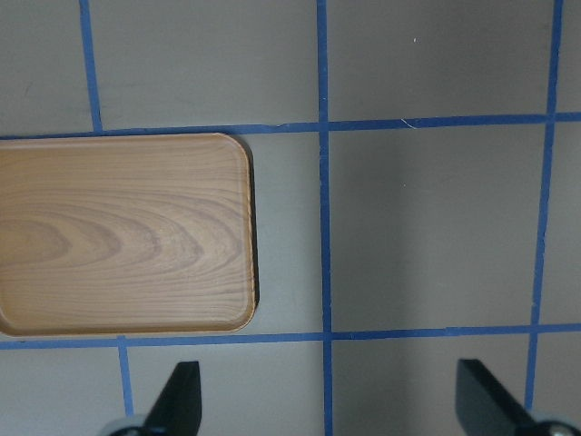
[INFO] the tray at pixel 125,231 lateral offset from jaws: Left 202 mm.
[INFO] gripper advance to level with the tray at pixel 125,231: 314 mm.
